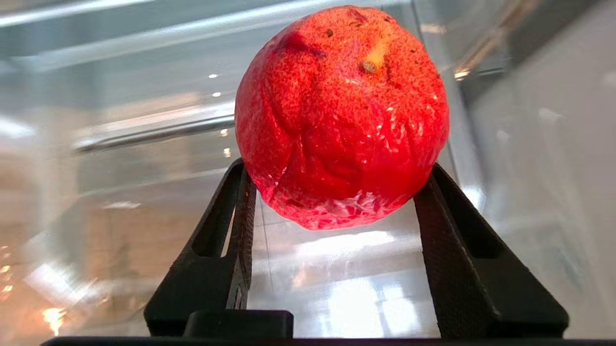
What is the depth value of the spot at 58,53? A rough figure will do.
0.32 metres.
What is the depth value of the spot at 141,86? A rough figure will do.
0.36 metres.
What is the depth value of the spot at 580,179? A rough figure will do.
0.20 metres.
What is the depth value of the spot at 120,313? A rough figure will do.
0.32 metres.
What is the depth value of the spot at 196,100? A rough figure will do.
0.38 metres.
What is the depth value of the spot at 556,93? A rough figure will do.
0.20 metres.
